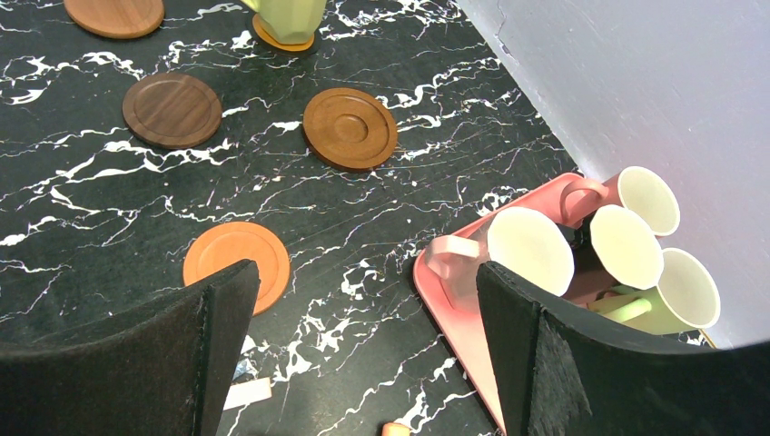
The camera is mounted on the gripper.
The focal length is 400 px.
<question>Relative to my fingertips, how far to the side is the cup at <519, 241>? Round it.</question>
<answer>right by 0.12 meters</answer>
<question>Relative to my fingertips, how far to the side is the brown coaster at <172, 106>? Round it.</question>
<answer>left by 0.20 meters</answer>
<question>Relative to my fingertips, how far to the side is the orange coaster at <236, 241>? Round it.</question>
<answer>left by 0.13 meters</answer>
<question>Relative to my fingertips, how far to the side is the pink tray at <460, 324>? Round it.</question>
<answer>right by 0.09 meters</answer>
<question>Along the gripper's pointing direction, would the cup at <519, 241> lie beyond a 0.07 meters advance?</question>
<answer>yes</answer>
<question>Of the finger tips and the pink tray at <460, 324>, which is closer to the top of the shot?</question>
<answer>the finger tips</answer>
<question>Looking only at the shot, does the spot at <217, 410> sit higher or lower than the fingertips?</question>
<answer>lower</answer>
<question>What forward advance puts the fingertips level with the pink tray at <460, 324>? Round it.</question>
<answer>roughly 0.09 meters</answer>
